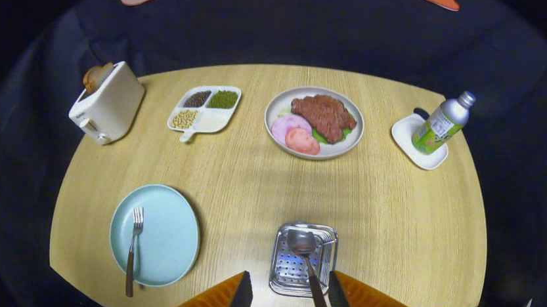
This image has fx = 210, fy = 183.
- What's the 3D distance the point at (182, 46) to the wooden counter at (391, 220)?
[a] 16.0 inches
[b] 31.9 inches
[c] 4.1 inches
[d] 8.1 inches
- [b] 31.9 inches
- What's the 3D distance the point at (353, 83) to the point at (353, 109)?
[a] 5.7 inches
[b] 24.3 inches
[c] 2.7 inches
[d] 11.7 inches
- [a] 5.7 inches
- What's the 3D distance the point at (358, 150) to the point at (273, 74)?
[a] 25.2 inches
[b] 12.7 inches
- [b] 12.7 inches
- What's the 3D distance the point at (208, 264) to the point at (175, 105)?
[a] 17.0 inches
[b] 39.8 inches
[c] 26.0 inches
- [a] 17.0 inches
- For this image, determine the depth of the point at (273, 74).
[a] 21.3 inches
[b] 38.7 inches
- [a] 21.3 inches
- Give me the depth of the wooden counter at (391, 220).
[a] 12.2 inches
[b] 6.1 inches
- [a] 12.2 inches
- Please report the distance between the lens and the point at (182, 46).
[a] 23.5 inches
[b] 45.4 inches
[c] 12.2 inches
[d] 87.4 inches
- [a] 23.5 inches
